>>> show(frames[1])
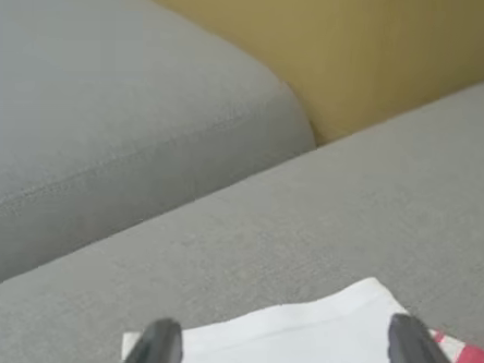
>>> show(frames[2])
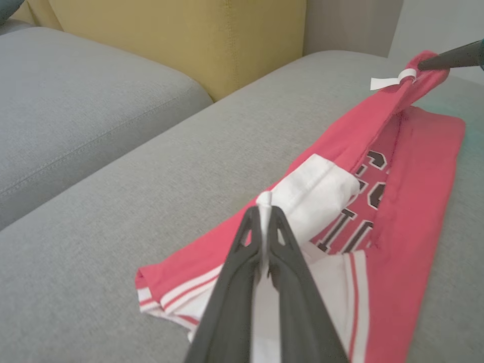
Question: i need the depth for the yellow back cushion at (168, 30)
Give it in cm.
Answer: 64.5 cm.

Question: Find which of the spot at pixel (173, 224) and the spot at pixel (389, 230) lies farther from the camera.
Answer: The spot at pixel (173, 224).

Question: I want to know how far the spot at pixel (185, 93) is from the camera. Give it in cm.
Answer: 58.1 cm.

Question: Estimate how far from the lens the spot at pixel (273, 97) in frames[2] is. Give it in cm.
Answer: 42.6 cm.

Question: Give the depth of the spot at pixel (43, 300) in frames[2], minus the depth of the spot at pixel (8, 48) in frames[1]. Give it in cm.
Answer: -38.4 cm.

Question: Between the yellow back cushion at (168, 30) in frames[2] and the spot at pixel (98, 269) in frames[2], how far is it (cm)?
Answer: 62.3 cm.

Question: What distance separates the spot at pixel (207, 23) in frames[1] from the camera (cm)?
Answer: 78.0 cm.

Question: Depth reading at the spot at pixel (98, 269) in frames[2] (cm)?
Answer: 22.9 cm.

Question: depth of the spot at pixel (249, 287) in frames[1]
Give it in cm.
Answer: 28.2 cm.

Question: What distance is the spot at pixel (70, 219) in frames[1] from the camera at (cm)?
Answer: 46.0 cm.

